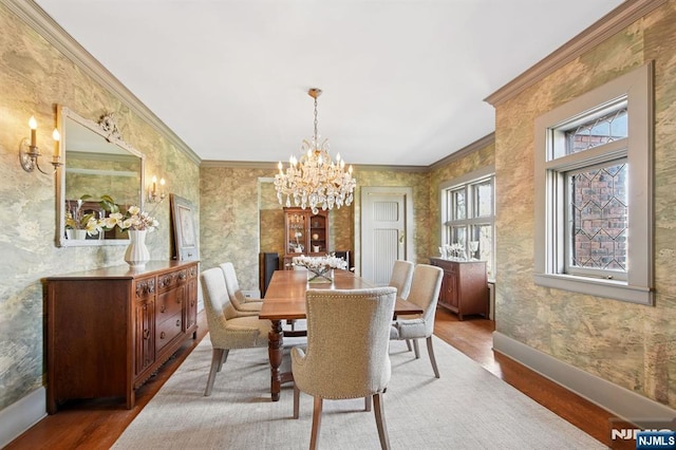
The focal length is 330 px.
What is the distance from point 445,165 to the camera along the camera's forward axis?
6125 mm

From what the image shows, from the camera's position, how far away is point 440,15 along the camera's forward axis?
2.14m

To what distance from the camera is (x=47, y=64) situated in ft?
7.42

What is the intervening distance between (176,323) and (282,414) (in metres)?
1.64

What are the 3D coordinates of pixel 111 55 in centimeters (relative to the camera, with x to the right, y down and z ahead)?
(-180, -134, 259)

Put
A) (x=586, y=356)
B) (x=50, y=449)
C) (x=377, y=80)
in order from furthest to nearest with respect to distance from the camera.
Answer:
(x=377, y=80), (x=586, y=356), (x=50, y=449)

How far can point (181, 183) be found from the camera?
16.5 feet

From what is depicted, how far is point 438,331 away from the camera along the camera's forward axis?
427 centimetres

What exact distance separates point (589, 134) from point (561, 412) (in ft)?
7.09

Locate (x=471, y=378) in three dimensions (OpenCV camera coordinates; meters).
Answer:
(1.16, 1.34, 2.84)

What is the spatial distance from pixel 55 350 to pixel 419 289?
282 cm

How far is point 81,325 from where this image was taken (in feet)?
7.50

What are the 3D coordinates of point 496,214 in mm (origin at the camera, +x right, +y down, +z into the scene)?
(1757, -111, 3607)

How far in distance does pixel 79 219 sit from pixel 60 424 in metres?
1.45

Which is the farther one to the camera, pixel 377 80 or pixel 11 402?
pixel 377 80

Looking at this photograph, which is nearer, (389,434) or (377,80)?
(389,434)

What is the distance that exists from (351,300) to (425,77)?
2.27m

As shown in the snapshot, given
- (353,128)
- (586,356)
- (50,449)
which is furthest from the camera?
(353,128)

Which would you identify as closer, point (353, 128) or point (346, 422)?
point (346, 422)

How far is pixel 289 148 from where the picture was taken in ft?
17.3

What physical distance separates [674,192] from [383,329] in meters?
1.91

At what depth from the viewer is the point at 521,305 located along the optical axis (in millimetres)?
3184

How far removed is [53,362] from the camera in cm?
225
